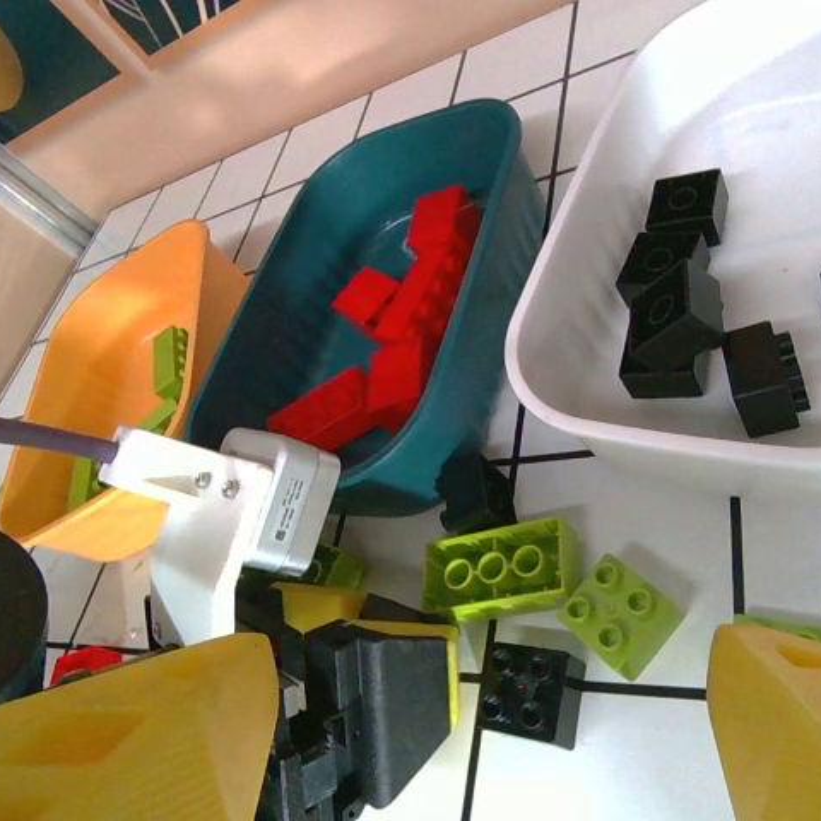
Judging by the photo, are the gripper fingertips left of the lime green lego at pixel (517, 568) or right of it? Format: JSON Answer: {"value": "left"}
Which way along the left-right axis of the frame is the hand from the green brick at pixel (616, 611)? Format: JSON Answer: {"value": "left"}
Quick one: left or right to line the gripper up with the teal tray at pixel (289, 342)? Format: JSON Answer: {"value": "left"}
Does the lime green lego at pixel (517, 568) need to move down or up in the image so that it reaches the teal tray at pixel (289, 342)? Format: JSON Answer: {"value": "up"}
